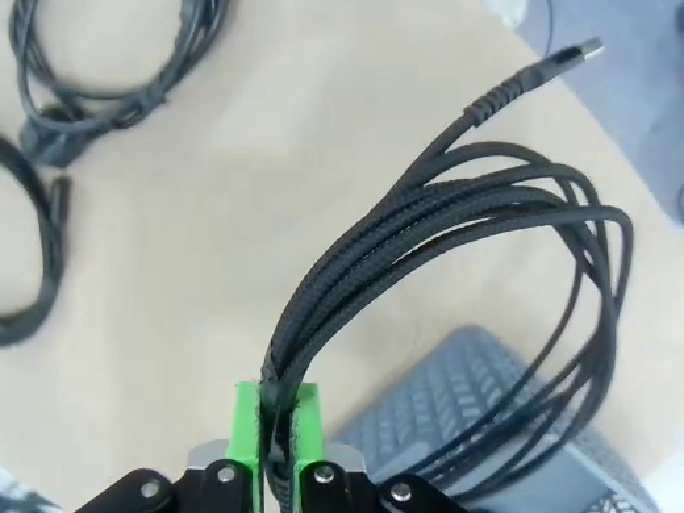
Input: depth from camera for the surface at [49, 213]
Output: 11.3 in.
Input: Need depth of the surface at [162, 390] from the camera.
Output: 13.7 in.
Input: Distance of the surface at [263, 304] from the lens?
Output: 12.7 in.
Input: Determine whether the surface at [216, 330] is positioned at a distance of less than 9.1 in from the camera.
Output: No.
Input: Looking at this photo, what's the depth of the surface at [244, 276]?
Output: 12.4 in.
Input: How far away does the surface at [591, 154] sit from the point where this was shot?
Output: 11.3 in.
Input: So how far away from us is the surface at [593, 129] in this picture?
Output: 11.1 in.
